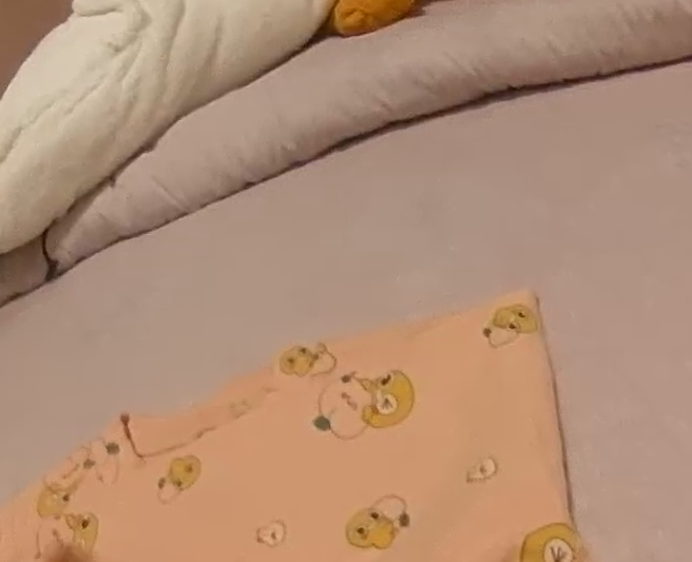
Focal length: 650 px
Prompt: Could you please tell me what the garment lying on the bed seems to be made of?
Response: It seems to be made of a soft fabric.

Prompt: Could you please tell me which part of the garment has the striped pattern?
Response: The garment isn't striped; it is printed with little cartoon animals.

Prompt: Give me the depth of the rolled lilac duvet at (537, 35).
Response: 50.7 cm.

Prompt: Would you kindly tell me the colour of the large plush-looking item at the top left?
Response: It is a creamy white.

